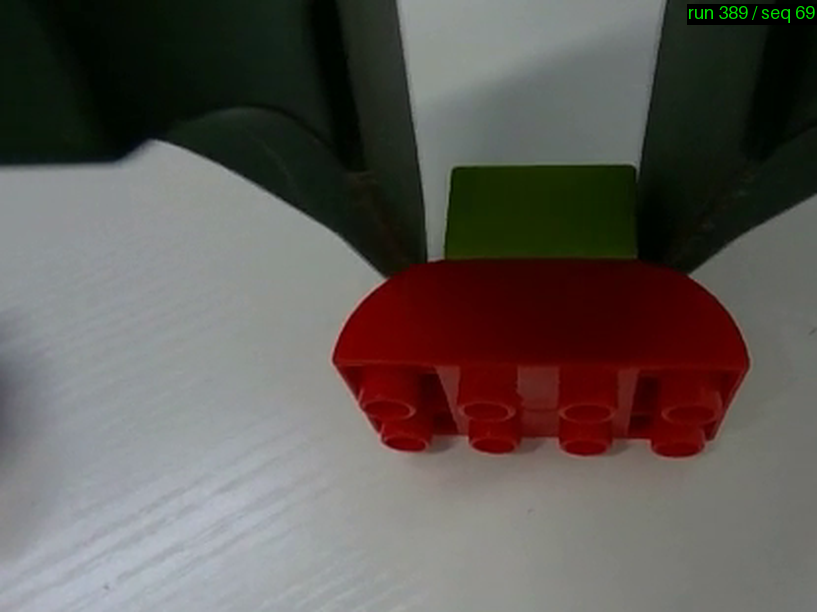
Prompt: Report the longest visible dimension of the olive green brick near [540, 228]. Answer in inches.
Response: 1.2 inches.

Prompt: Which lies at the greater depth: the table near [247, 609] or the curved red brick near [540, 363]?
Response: The table.

